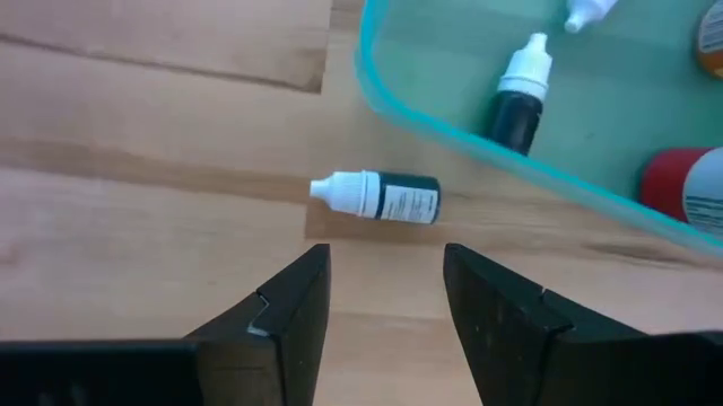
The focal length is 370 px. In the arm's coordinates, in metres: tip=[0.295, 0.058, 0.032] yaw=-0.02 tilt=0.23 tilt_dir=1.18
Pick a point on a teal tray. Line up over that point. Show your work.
Teal tray: pixel (453, 124)
Going straight down, the gripper lands at: (376, 229)
Error right in the image ≈ 0.032 m
Error up in the image ≈ 0.044 m
Image right, in the arm's axes = (cos(yaw), sin(yaw)) = (cos(-0.02), sin(-0.02)) = (1.000, -0.020)
Image up, in the arm's axes = (-sin(yaw), cos(yaw)) = (0.020, 1.000)
Move = error right × image right + error up × image up = 0.032 × (1.000, -0.020) + 0.044 × (0.020, 1.000) = (0.033, 0.043) m
New position = tip + move = (0.295, 0.058) + (0.033, 0.043) = (0.328, 0.101) m
Distance to move = √(0.033² + 0.043²) = 0.054 m
Already lined up (within 0.02 m)? 0.054 ≥ 0.02, so no
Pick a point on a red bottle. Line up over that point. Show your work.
Red bottle: pixel (684, 185)
Going straight down, the gripper lands at: (376, 229)
Error right in the image ≈ 0.123 m
Error up in the image ≈ 0.019 m
Image right, in the arm's axes = (cos(yaw), sin(yaw)) = (cos(-0.02), sin(-0.02)) = (1.000, -0.020)
Image up, in the arm's axes = (-sin(yaw), cos(yaw)) = (0.020, 1.000)
Move = error right × image right + error up × image up = 0.123 × (1.000, -0.020) + 0.019 × (0.020, 1.000) = (0.123, 0.017) m
New position = tip + move = (0.295, 0.058) + (0.123, 0.017) = (0.418, 0.075) m
Distance to move = √(0.123² + 0.017²) = 0.124 m
Already lined up (within 0.02 m)? 0.124 ≥ 0.02, so no
